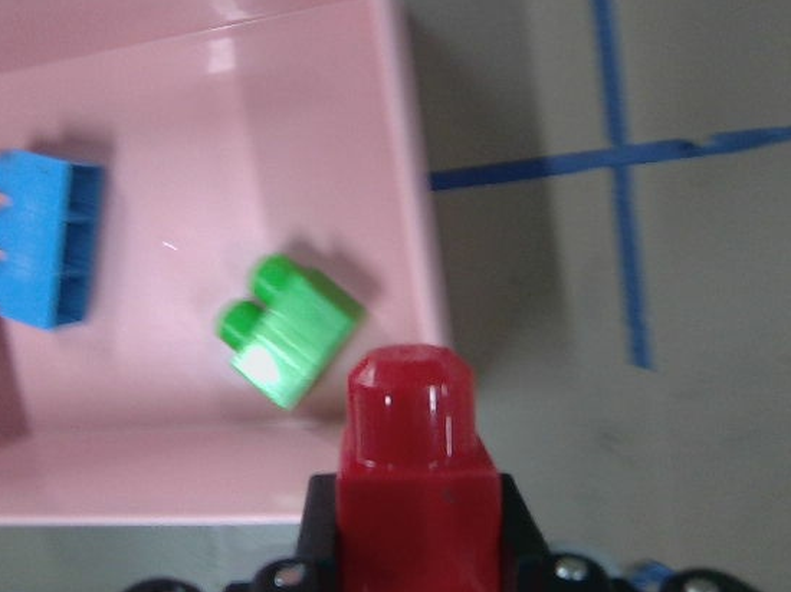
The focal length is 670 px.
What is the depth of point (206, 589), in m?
0.402
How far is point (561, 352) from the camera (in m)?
0.335
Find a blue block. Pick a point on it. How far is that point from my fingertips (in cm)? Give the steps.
Where the fingertips would meet: pixel (410, 515), depth ≈ 16.0 cm
Blue block: pixel (43, 233), depth ≈ 36.3 cm
Ahead = object depth - fingertip depth = 36.3 - 16.0 = 20.3 cm
Right of the fingertips ≈ -18.4 cm
Down from the fingertips ≈ -8.1 cm
Total distance = √(ahead² + right² + down²) = √(20.3² + (-18.4)² + (-8.1)²) = 28.6 cm
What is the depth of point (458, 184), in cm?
33.7
